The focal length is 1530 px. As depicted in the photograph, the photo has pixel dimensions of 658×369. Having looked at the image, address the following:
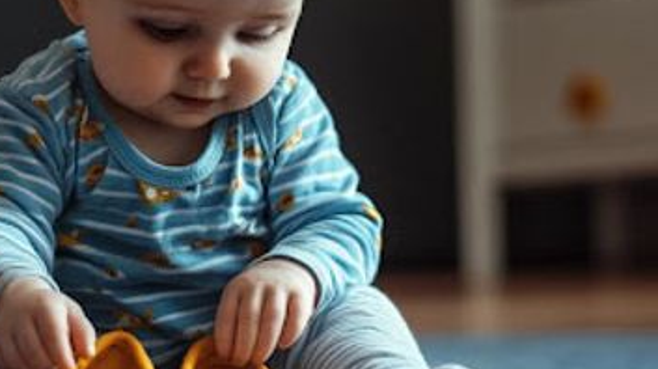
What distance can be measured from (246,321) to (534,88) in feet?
6.69

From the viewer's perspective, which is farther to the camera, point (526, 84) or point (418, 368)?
point (526, 84)

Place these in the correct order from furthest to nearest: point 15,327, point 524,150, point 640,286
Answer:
point 524,150 → point 640,286 → point 15,327

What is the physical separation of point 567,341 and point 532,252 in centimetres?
192

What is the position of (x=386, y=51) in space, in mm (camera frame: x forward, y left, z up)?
(3143, -118, 273)

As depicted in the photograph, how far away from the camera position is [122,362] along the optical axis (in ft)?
2.05

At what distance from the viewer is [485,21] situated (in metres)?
2.68

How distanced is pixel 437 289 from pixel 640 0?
0.60 meters

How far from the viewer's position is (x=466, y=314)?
1723mm

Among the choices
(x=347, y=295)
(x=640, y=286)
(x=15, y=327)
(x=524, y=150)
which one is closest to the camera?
(x=15, y=327)

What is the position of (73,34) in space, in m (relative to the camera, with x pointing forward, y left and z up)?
(0.73, 0.12, 0.07)

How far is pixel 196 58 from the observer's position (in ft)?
2.08

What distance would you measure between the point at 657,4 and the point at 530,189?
761mm

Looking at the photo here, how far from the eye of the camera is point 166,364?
2.31ft

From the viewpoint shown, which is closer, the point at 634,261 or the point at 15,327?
the point at 15,327

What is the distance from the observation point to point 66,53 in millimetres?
714

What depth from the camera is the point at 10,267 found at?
624 mm

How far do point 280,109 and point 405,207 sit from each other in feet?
7.92

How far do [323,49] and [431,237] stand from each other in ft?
1.50

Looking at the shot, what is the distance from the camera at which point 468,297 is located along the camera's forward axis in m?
2.08

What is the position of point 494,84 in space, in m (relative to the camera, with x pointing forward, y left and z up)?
(2.68, -0.29, 0.17)

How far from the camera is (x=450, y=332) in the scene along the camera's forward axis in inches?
57.2

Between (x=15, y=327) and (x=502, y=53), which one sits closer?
(x=15, y=327)
